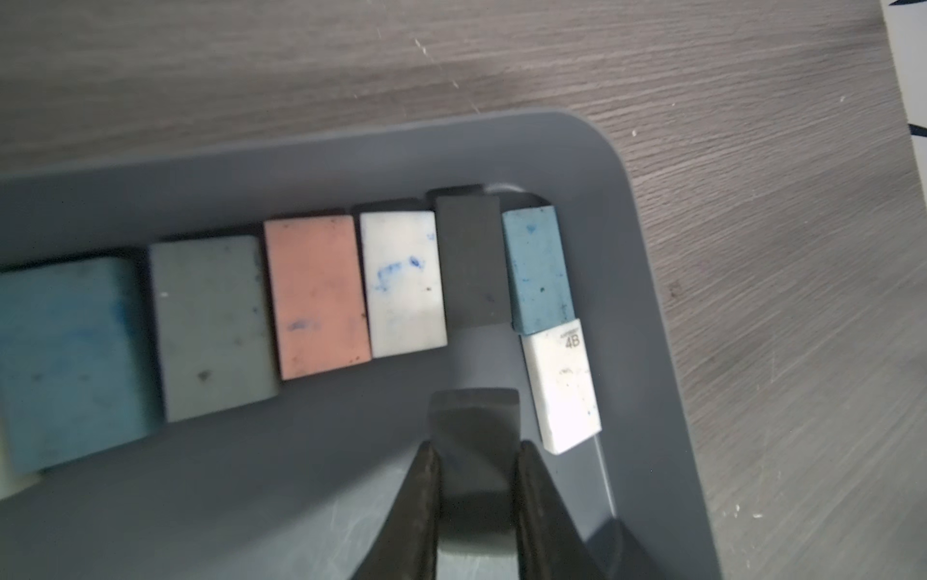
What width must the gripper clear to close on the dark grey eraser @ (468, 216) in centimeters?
2.4 cm
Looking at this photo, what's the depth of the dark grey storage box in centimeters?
9.7 cm
